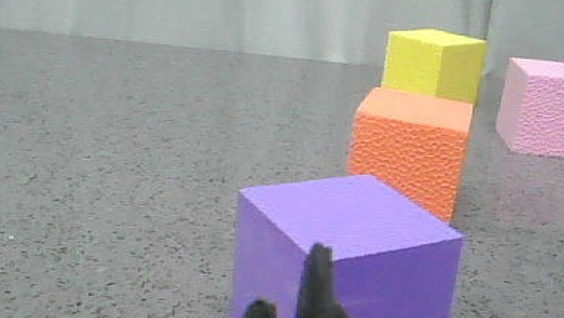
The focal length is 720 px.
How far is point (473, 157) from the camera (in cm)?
51.9
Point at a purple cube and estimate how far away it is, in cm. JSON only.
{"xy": [394, 252], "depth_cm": 23.6}
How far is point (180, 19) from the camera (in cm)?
75.7
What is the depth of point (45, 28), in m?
0.759
